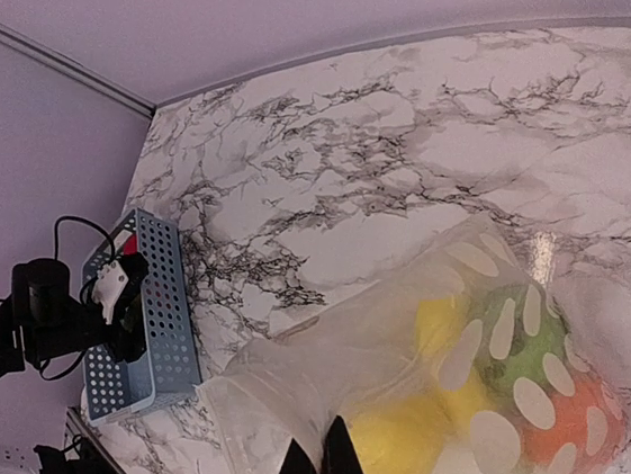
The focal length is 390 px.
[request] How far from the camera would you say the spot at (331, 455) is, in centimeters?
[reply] About 7 cm.
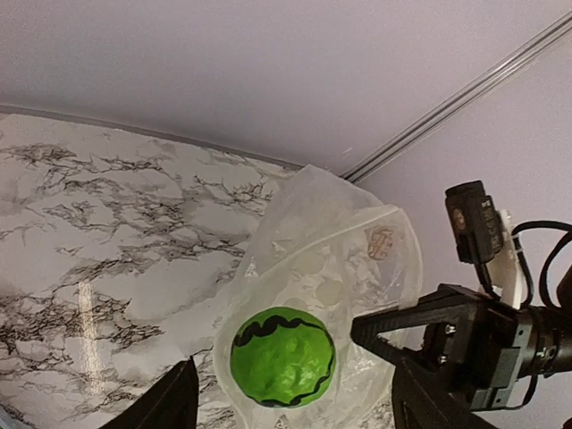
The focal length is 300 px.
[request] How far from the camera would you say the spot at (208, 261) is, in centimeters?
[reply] About 43 cm.
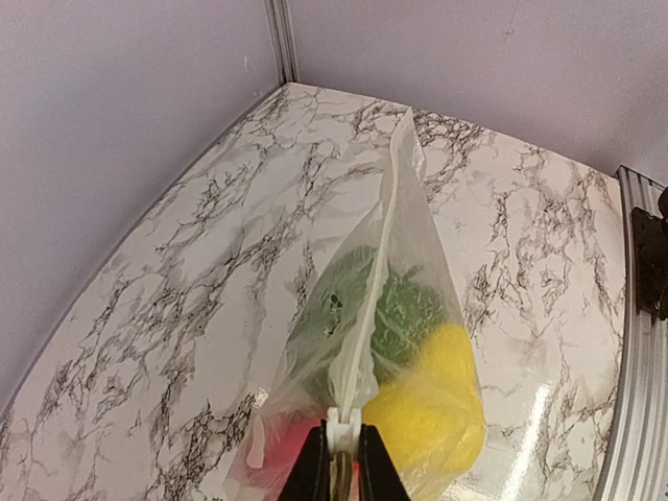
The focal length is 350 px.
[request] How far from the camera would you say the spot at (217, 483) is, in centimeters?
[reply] About 29 cm.
